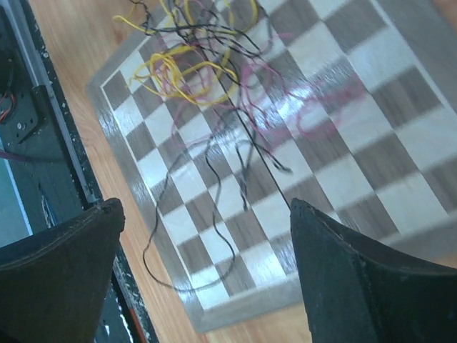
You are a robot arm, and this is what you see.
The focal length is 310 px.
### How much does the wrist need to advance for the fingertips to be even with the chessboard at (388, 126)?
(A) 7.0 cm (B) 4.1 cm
A

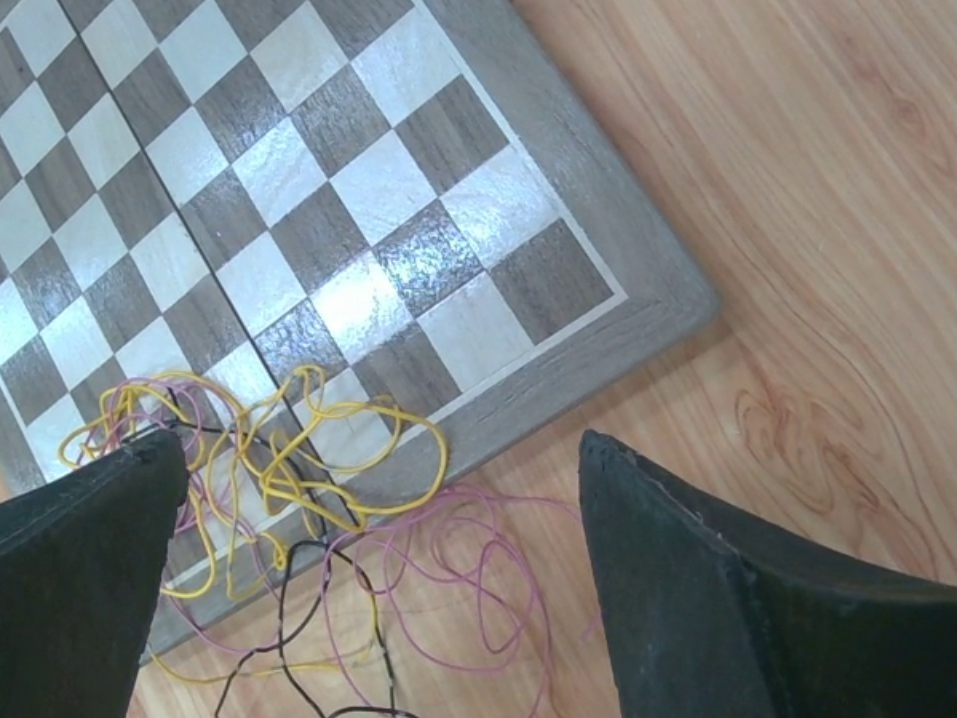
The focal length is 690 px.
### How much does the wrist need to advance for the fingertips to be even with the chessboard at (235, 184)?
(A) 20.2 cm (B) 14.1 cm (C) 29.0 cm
B

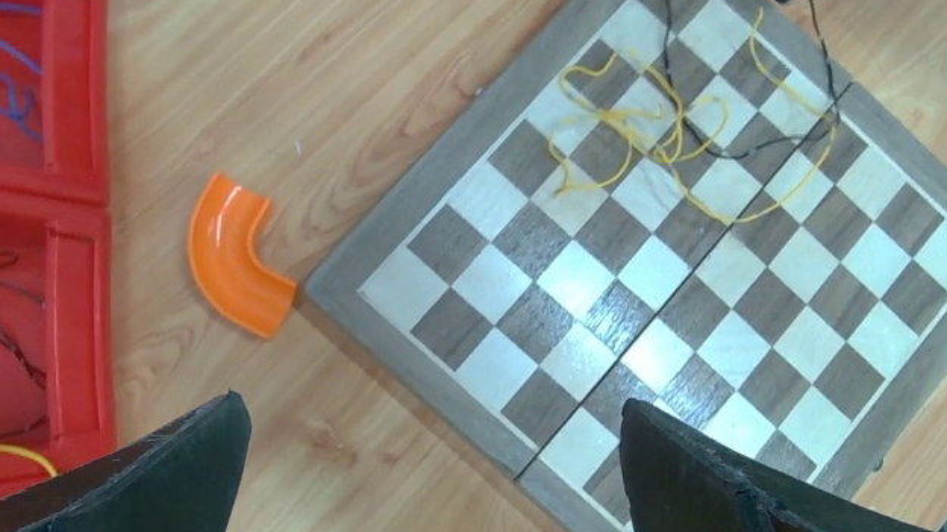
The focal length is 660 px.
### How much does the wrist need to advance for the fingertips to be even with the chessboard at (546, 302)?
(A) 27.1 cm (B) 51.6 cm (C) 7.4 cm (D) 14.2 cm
D

